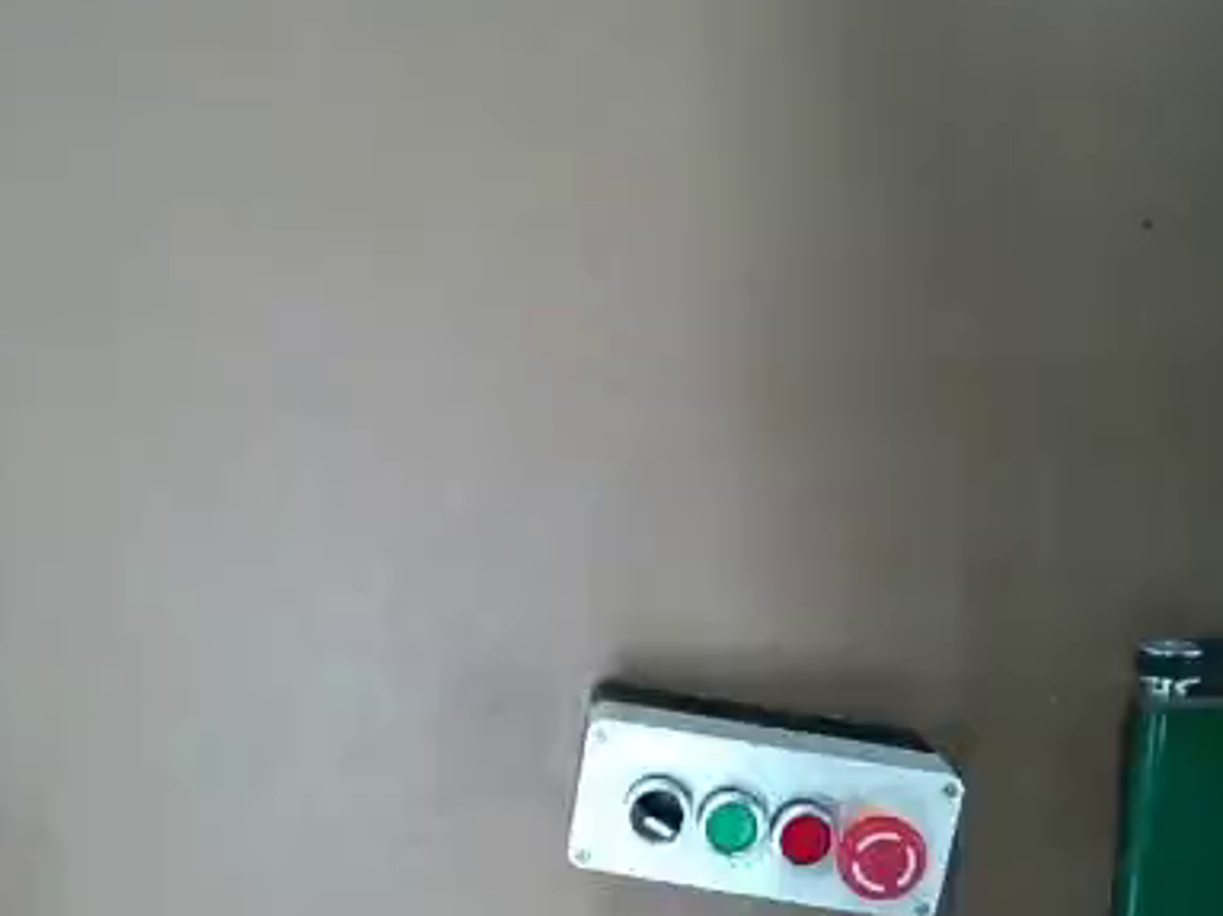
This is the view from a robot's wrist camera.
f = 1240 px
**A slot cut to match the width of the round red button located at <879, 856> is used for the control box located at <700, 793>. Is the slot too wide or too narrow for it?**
too narrow

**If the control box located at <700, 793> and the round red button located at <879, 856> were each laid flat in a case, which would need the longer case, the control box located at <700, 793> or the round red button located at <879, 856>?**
the control box

